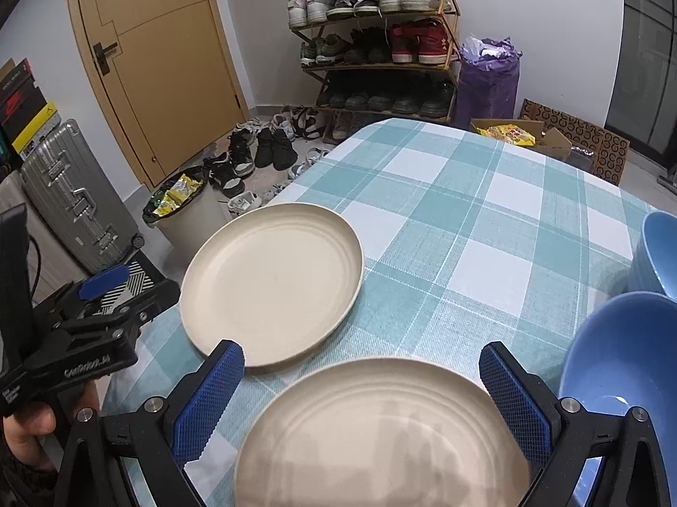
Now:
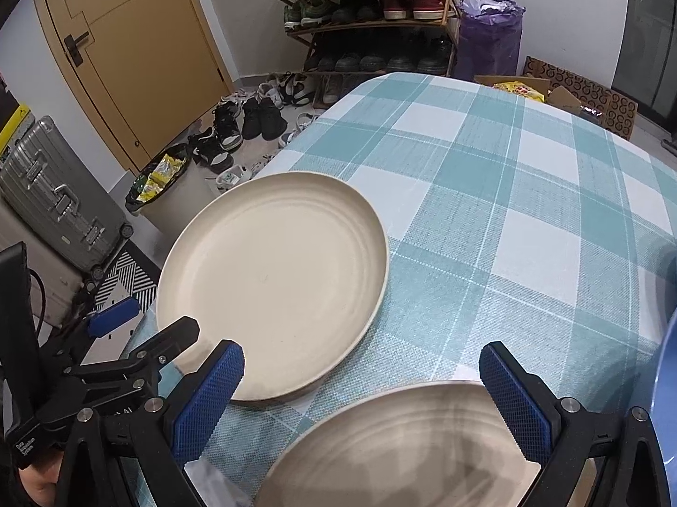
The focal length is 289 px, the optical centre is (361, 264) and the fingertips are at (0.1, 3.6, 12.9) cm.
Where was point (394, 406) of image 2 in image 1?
[361, 375]
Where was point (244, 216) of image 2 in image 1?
[255, 237]
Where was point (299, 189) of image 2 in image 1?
[302, 217]
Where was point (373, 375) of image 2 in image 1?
[345, 357]
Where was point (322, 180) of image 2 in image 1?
[320, 211]
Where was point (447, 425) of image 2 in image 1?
[403, 397]
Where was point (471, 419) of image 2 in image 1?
[422, 394]
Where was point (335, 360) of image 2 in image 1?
[314, 341]
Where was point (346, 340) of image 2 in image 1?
[324, 329]
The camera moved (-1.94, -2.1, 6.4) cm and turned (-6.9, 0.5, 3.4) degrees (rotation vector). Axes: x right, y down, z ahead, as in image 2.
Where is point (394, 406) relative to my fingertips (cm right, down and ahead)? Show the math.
Match in image 1: (361, 375)
Lens distortion: too large to triangulate
Estimated depth ≈ 14.1 cm
Right of the camera ≈ 1.8 cm
Down from the camera ≈ 7.6 cm
Offset = (right, down, depth) - fingertips = (1.8, 7.6, 14.1) - (0.1, 3.6, 12.9) = (1.7, 4.0, 1.2) cm
Is that point where the fingertips would close? no
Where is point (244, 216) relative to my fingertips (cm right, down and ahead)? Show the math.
Match in image 1: (255, 237)
Lens distortion: small
With the camera's turn undone = (255, 237) rotated by (6.9, -0.5, -3.4) degrees = (248, 208)
Disparity in y = 208 - 216 = -8 px, too small to triangulate
Estimated depth ≈ 25.5 cm
Right of the camera ≈ -11.1 cm
Down from the camera ≈ -4.5 cm
Offset = (right, down, depth) - fingertips = (-11.1, -4.5, 25.5) - (0.1, 3.6, 12.9) = (-11.2, -8.1, 12.6) cm
Is that point where the fingertips would close? no
